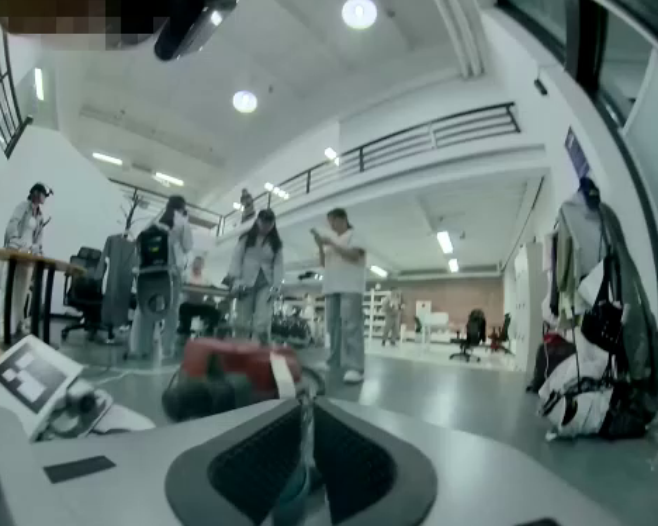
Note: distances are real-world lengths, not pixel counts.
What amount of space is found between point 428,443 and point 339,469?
0.041 m

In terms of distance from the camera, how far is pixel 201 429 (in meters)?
0.056

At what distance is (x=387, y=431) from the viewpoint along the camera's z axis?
66 mm

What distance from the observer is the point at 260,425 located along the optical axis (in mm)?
68

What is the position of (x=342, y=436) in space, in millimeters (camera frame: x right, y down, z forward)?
(7, 71, 71)

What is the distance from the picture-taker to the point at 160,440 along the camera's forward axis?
1.68 inches

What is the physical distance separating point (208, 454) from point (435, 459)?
7.2 cm

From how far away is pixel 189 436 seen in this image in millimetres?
50

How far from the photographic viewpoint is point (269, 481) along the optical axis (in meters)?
0.060

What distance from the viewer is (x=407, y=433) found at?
0.207 ft

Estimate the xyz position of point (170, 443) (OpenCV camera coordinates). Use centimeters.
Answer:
(-5.2, 5.9, 4.3)

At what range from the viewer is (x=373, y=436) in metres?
0.062

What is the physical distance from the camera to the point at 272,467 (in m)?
0.065

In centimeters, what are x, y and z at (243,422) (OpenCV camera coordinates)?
(-3.4, 6.6, 6.8)
